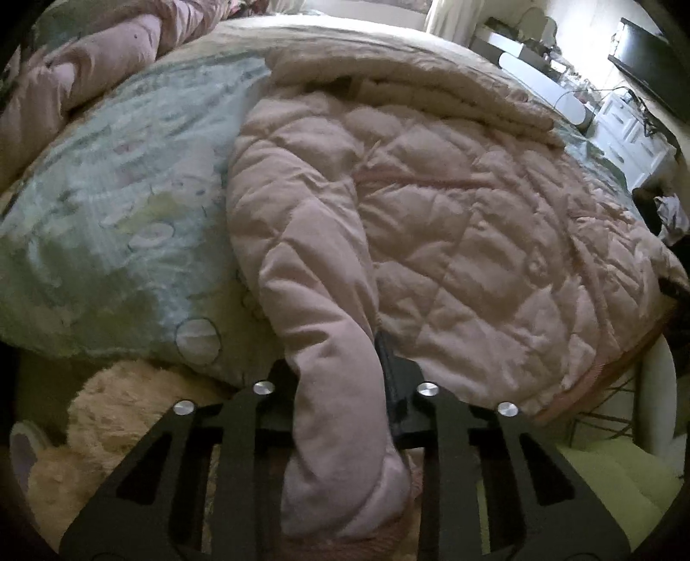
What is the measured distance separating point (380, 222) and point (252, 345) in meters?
0.10

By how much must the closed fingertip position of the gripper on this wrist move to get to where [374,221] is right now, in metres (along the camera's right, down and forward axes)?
(0.018, -0.066, 0.020)

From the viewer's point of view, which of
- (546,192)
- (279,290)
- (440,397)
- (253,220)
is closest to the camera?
(440,397)

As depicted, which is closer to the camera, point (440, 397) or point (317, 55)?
point (440, 397)

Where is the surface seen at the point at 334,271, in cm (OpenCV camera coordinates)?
(-0.4, -0.2, 10.7)

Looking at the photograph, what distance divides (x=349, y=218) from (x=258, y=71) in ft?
1.43

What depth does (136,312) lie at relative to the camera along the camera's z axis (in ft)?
0.42

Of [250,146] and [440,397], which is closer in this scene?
[440,397]

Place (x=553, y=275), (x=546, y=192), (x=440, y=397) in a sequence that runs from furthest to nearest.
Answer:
(x=546, y=192), (x=553, y=275), (x=440, y=397)

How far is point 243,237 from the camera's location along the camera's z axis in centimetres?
13.0

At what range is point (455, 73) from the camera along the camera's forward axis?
0.24m

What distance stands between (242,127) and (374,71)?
16.6 cm

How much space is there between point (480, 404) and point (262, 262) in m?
0.12

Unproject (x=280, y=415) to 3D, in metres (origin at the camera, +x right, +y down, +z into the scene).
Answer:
(-0.019, 0.043, 0.071)

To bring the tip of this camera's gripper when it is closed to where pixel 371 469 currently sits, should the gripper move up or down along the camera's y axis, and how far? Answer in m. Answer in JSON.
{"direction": "down", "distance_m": 0.023}

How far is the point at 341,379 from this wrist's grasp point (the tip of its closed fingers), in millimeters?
52

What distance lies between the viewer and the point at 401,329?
125mm

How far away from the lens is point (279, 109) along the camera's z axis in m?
0.20

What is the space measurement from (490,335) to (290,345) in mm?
104

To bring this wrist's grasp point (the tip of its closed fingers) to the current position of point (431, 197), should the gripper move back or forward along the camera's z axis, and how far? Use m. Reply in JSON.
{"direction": "forward", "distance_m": 0.032}

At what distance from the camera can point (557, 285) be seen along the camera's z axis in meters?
0.15

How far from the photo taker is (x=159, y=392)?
0.11 meters

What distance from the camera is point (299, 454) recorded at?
0.209 ft

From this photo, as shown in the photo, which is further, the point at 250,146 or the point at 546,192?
the point at 546,192

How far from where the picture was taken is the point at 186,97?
30.5 cm

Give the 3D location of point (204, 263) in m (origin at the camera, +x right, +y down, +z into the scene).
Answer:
(-0.090, -0.008, 0.154)

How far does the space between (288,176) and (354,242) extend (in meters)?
0.06
